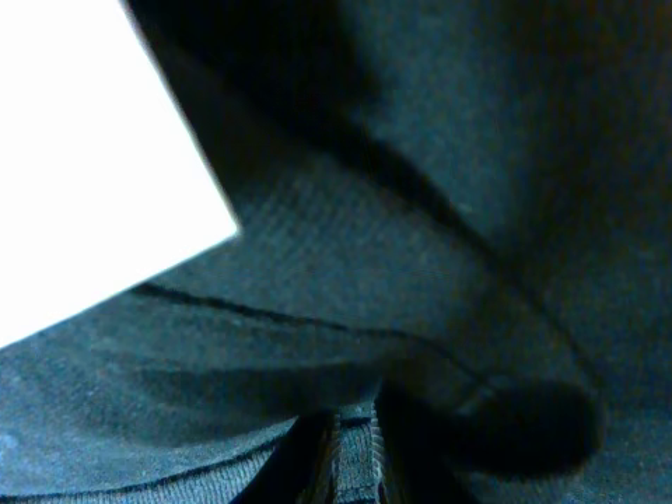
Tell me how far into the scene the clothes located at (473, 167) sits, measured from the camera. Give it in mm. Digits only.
71
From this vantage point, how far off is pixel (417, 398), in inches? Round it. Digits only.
4
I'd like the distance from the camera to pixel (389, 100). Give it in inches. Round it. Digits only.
3
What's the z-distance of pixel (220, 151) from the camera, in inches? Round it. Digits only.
3
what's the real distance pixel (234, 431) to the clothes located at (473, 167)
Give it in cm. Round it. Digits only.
8
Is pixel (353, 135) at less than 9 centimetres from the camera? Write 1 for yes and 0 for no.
1
